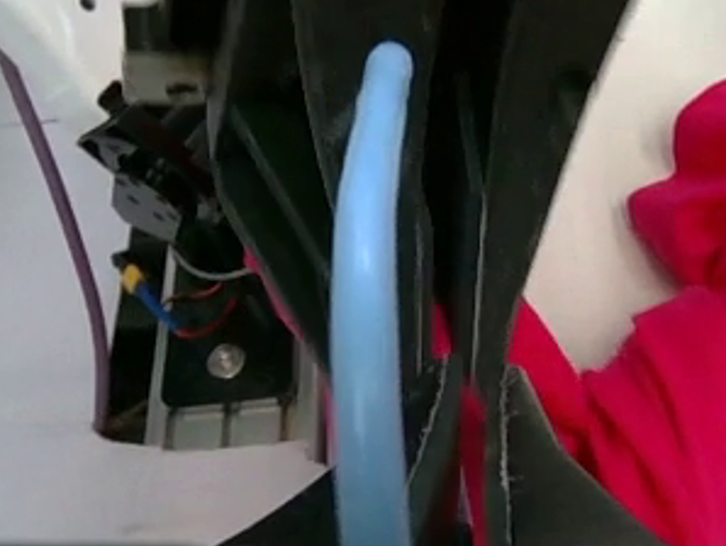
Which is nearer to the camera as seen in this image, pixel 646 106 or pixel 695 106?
pixel 695 106

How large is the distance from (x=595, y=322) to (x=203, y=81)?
342 mm

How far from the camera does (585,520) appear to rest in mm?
86

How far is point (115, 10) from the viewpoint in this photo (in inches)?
16.54

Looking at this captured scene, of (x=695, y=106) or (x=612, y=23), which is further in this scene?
(x=695, y=106)

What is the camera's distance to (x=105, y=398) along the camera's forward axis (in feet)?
1.723

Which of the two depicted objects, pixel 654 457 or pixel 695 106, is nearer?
pixel 654 457

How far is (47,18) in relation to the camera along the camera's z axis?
1.341 feet

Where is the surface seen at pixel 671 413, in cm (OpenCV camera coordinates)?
(13.2, 6.0, 39.5)

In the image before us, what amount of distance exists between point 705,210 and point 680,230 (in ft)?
0.051

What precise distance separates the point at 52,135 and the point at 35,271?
4.06 inches

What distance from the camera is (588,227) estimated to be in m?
0.520

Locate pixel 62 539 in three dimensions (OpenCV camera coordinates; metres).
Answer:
(-0.145, 0.131, 0.495)

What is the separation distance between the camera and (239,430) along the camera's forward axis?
0.501 m

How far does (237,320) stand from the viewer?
525 millimetres

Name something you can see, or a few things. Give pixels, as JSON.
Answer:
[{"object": "light-blue hanger", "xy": [361, 313]}]

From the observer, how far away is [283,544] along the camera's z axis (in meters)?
0.083

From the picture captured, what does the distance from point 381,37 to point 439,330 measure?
2.01 inches
